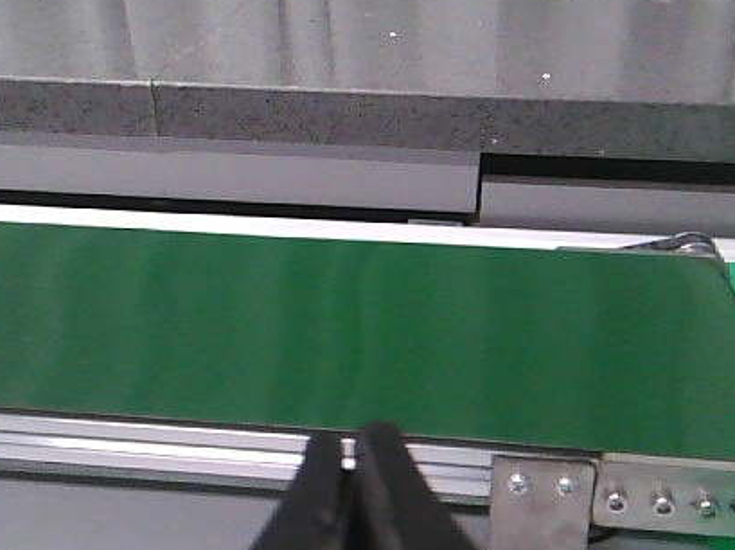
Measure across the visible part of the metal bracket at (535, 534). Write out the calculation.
Actual span ≈ 3.2 cm
Opposite edges: (491, 530), (586, 539)
Span in pixels = sqrt((586 - 491)^2 + (539 - 530)^2) = 95 px
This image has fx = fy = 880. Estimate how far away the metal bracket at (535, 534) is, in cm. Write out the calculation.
Distance = focal length * actual span / span in pixels = 880 * 3.2 / 95 = 29.6 cm
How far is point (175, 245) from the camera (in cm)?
43.4
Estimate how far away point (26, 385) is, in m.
0.330
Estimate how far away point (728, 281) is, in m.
0.404
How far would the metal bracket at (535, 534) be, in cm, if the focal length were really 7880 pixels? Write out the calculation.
Distance = focal length * actual span / span in pixels = 7880 * 3.2 / 95 = 265.4 cm
